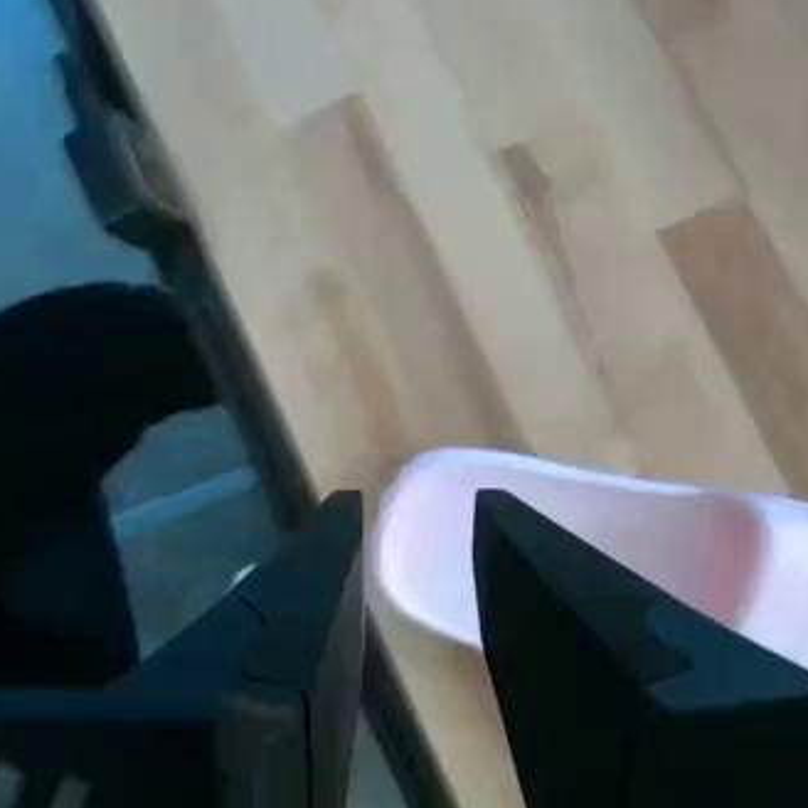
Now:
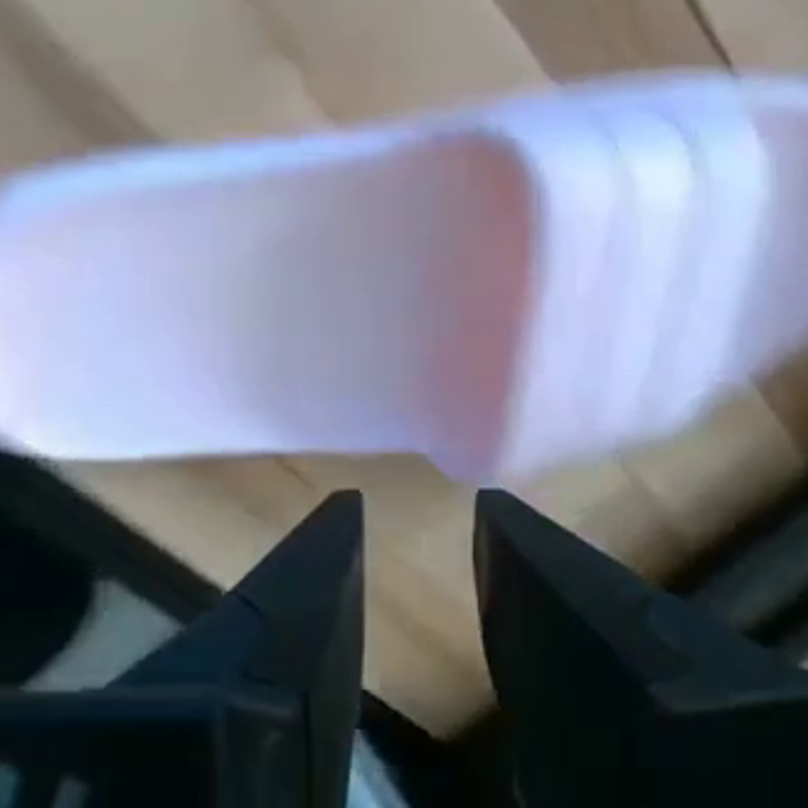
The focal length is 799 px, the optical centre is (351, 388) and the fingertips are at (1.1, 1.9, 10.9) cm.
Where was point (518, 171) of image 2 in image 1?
[753, 526]
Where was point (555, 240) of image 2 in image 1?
[770, 573]
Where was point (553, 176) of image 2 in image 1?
[777, 537]
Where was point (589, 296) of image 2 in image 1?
[791, 619]
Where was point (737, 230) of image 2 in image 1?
out of view
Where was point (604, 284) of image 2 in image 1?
[803, 614]
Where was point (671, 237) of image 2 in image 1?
out of view
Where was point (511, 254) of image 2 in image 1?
[742, 578]
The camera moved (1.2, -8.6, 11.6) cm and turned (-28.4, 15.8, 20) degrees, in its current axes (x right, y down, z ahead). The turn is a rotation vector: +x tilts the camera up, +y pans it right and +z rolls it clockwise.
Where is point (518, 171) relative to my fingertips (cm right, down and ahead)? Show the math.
Same point in image 1: (753, 526)
Lens distortion: small
With the camera's turn undone = (753, 526) rotated by (28.4, -15.8, -20) degrees = (477, 22)
Disparity in y = 22 - 171 = -149 px
Pixels from centre = 22 - 388 = -366 px
Depth = (focal length × move down - pixels from centre × move ahead) / disparity = (799 × (-8.6) - (-366) × 11.6) / (-149) = (-6871.4 - (-4245.6)) / (-149) = -2625.8 / (-149) = 17.6 cm
Right of the camera = (x - centre x) × depth / focal length = (518 - 351) × 17.6 / 799 = 3.7 cm
Down from the camera = (y - centre y) × depth / focal length = (171 - 388) × 17.6 / 799 = -4.8 cm
From the fingertips = (right, down, depth) - fingertips = (3.7, -4.8, 17.6) - (1.1, 1.9, 10.9) = (2.6, -6.7, 6.7) cm
If I closed now, would that point be between the fingertips? no
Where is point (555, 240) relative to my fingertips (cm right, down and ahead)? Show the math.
Same point in image 1: (770, 573)
Lens distortion: small
With the camera's turn undone = (770, 573) rotated by (28.4, -15.8, -20) degrees = (499, 64)
Disparity in y = 64 - 240 = -176 px
Pixels from centre = 64 - 388 = -324 px
Depth = (focal length × move down - pixels from centre × move ahead) / disparity = (799 × (-8.6) - (-324) × 11.6) / (-176) = (-6871.4 - (-3758.4)) / (-176) = -3113 / (-176) = 17.7 cm
Right of the camera = (x - centre x) × depth / focal length = (555 - 351) × 17.7 / 799 = 4.5 cm
Down from the camera = (y - centre y) × depth / focal length = (240 - 388) × 17.7 / 799 = -3.3 cm
From the fingertips = (right, down, depth) - fingertips = (4.5, -3.3, 17.7) - (1.1, 1.9, 10.9) = (3.4, -5.2, 6.8) cm
If I closed now, would that point be between the fingertips? no
